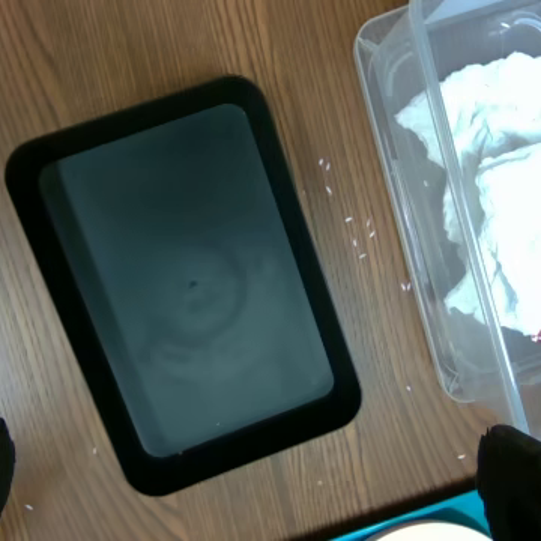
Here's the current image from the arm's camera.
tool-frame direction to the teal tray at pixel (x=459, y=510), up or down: down
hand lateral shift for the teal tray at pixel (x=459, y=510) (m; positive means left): -0.19
